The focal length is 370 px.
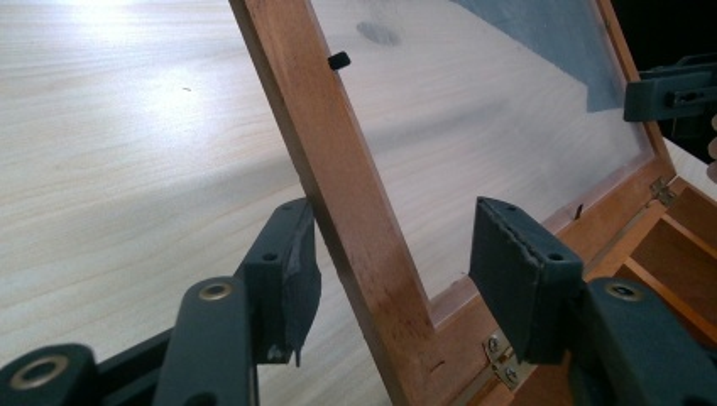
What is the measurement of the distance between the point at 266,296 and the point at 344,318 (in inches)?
3.84

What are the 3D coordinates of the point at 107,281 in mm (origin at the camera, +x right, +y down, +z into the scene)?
(-99, 31, 143)

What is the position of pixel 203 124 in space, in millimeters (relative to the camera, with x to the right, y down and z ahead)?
(-92, -47, 217)

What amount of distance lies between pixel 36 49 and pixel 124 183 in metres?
0.122

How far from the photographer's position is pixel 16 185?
0.158m

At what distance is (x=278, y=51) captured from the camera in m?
0.092

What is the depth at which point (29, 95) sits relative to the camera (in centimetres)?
19.3

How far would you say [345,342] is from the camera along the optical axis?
155 millimetres

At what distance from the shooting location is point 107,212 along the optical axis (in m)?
0.162

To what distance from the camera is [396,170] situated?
4.43 inches

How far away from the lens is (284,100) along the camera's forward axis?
0.090 m

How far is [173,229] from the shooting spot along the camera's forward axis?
0.166 meters

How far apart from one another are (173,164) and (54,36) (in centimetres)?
13.4

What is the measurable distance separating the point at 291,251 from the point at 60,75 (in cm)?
22.2

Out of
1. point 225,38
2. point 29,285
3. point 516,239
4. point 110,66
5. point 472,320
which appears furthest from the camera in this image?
point 225,38

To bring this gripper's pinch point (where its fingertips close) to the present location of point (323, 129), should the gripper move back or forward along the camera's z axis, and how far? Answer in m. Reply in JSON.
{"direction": "back", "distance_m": 0.019}

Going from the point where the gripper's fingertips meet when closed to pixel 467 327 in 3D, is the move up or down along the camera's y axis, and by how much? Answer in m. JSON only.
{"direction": "down", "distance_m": 0.026}

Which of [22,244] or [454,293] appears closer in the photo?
[454,293]

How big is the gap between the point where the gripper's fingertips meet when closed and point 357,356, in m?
0.070

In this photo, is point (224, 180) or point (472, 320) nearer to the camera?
point (472, 320)

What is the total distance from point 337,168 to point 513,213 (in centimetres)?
4.4

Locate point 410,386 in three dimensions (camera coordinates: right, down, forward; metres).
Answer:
(0.012, 0.042, 0.084)

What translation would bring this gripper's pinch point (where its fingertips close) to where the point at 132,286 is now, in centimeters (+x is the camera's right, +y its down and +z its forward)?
(-9.9, 2.6, 3.1)

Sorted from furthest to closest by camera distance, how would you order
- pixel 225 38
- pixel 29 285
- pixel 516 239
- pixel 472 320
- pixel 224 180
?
pixel 225 38
pixel 224 180
pixel 29 285
pixel 472 320
pixel 516 239

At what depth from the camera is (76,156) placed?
0.176m

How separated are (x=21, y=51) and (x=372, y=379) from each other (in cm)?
26.5

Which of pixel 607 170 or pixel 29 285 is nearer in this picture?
pixel 29 285
